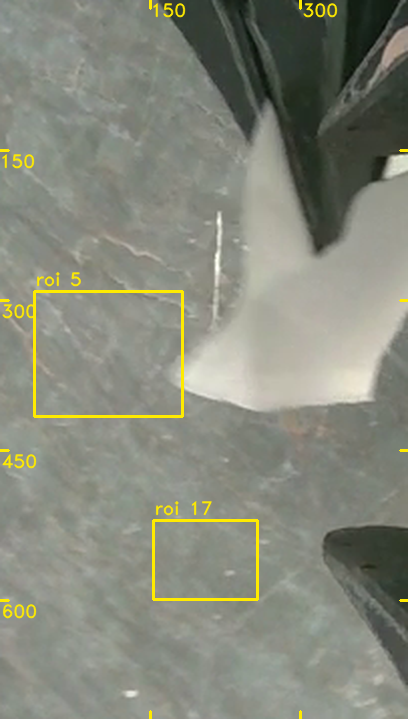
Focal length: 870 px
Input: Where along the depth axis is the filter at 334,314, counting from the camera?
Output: That's 18.6 cm.
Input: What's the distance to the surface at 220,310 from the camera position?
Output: It's roughly 50.6 cm from the lens.
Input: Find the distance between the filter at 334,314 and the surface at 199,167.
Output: Close to 35.1 cm.
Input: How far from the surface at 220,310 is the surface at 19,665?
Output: It comes to 25.5 cm.
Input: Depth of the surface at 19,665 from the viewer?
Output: The camera is 54.9 cm from the surface at 19,665.
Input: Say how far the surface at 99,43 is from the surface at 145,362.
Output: They're about 21.2 cm apart.
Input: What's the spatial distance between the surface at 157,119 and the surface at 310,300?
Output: 37.9 cm or so.
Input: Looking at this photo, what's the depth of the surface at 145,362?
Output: Maybe 52.5 cm.
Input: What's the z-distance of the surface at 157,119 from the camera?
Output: That's 53.5 cm.
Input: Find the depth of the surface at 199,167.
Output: Around 51.9 cm.
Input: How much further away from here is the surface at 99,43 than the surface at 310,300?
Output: Roughly 37.5 cm farther from the camera.
